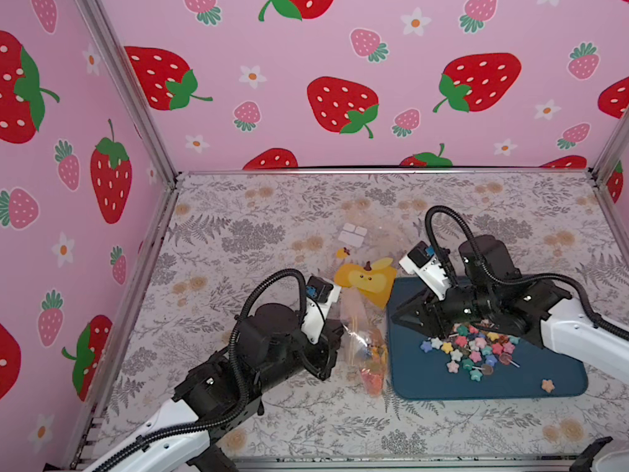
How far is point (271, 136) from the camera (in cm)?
120.6
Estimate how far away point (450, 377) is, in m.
0.878
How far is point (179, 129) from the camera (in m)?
1.155
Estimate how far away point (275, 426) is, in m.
0.835
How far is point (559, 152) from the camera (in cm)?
124.4
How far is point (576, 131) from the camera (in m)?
1.185
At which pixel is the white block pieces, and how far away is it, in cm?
(350, 234), 106.9 cm
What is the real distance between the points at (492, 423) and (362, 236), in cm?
47.1
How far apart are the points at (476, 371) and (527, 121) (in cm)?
65.9
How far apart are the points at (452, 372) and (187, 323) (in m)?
0.563
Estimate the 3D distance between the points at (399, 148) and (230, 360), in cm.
79.5
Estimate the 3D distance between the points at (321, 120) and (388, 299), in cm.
49.5
